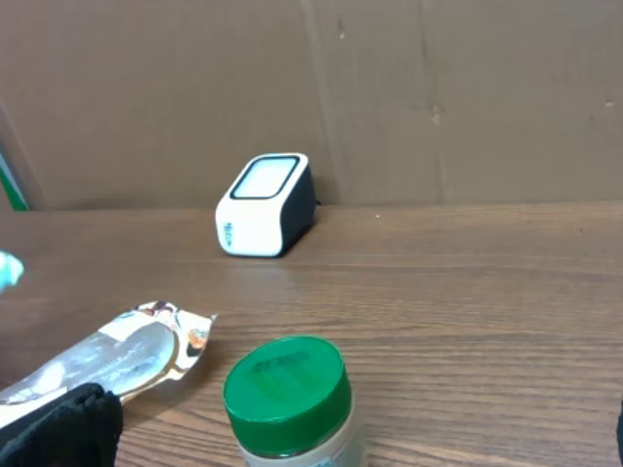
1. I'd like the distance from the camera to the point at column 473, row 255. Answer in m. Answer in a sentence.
The distance between the lens and the point at column 473, row 255 is 0.502 m.
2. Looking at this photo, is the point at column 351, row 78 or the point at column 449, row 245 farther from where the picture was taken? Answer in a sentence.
Looking at the point at column 351, row 78 and the point at column 449, row 245, the one further back is the point at column 351, row 78.
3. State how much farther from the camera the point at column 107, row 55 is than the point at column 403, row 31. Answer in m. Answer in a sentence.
The depth gap between the point at column 403, row 31 and the farther point at column 107, row 55 is 0.213 m.
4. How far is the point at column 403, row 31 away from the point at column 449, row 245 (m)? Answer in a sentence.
The straight-line distance between the point at column 403, row 31 and the point at column 449, row 245 is 0.251 m.
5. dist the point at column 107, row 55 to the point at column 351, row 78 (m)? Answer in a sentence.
Taking depth into account, the point at column 107, row 55 and the point at column 351, row 78 are 0.387 m apart.
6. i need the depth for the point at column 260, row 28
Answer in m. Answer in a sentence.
The depth of the point at column 260, row 28 is 0.644 m.
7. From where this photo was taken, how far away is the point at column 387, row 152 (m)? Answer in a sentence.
In camera coordinates, the point at column 387, row 152 has a depth of 0.641 m.
